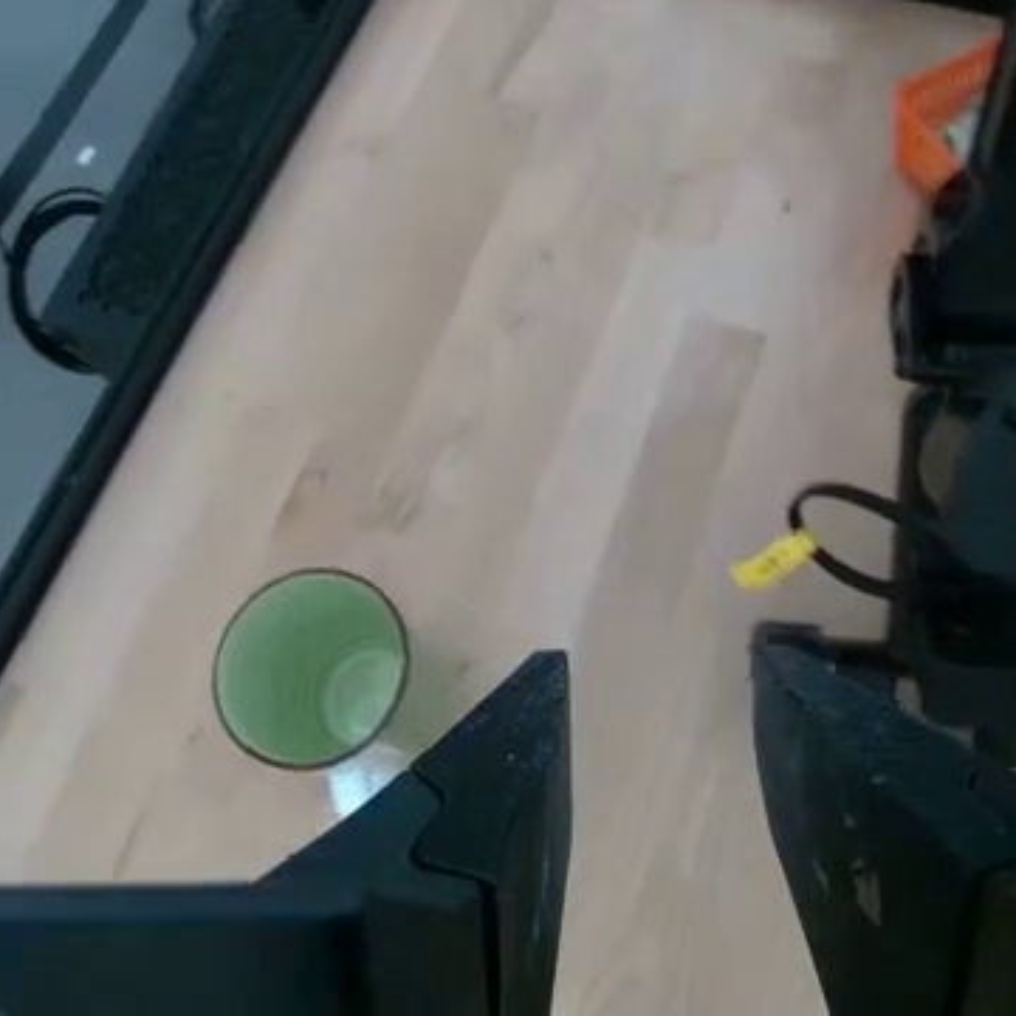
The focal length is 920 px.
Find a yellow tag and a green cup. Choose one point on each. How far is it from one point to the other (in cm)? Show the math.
Yellow tag: at (785, 551), depth ≈ 48.1 cm
Green cup: at (311, 664), depth ≈ 43.9 cm
Difference in the image plane ≈ 24.3 cm
Depth difference = 48.1 − 43.9 = 4.2 cm
Total distance = √(difference in the image plane² + depth difference²) = √(24.3² + 4.2²) = 24.7 cm
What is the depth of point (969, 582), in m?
0.398
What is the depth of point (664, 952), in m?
0.438
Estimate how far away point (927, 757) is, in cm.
7.5
